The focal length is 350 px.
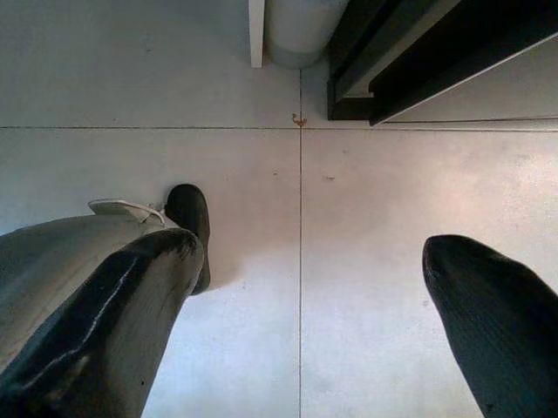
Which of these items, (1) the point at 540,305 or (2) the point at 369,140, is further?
(2) the point at 369,140

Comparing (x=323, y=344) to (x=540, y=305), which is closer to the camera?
(x=540, y=305)

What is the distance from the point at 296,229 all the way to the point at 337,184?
11.4cm

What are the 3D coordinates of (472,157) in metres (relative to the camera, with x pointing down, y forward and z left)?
(-0.096, 0.670, -0.377)

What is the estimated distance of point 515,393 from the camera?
6.6cm

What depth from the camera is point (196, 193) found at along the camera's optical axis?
24.15 inches

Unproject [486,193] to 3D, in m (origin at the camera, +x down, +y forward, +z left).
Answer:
(-0.026, 0.675, -0.407)

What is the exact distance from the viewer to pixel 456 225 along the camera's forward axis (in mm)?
674

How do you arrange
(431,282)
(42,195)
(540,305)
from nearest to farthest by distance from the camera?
1. (540,305)
2. (431,282)
3. (42,195)

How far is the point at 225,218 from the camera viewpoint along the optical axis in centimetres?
64.6

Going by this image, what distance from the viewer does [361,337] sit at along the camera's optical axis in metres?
0.684

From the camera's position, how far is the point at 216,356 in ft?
2.209

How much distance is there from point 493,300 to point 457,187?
0.672m

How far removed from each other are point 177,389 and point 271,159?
47.0 centimetres

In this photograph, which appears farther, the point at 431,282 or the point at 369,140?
the point at 369,140

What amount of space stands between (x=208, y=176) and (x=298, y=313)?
0.313 m

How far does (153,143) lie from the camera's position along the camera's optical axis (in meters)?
0.625

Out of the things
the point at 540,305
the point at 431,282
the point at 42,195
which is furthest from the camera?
the point at 42,195

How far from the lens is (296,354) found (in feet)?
2.237

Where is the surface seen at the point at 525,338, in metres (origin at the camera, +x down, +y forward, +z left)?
(0.024, 0.063, -0.045)

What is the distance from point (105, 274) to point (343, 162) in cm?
60.9

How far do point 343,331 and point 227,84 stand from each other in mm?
518

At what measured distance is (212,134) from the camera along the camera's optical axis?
2.068 feet
